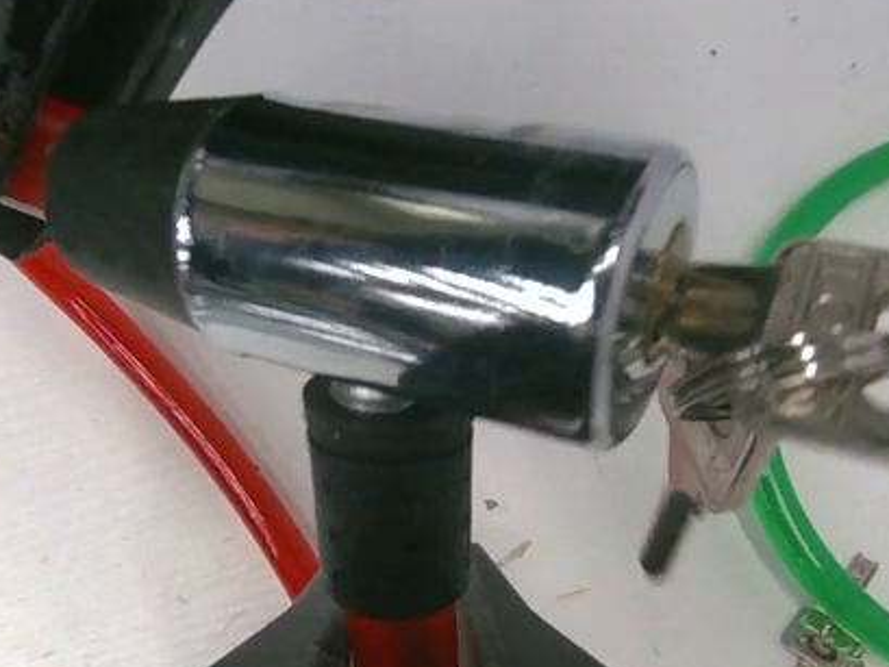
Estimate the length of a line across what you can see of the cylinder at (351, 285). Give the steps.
Physical size ≈ 2.2 cm
Edges: (330, 377), (389, 119)
Size in the image = sqrt((389 - 330)^2 + (377 - 119)^2) = 265 px
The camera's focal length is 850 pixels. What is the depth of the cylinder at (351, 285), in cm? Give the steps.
Depth = focal length * physical size / size in the image = 850 * 2.2 / 265 = 7.1 cm
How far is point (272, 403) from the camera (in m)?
0.25
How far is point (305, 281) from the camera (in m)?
0.07
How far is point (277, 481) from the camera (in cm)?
25.0
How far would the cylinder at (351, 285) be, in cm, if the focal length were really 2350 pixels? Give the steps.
Depth = focal length * physical size / size in the image = 2350 * 2.2 / 265 = 19.5 cm
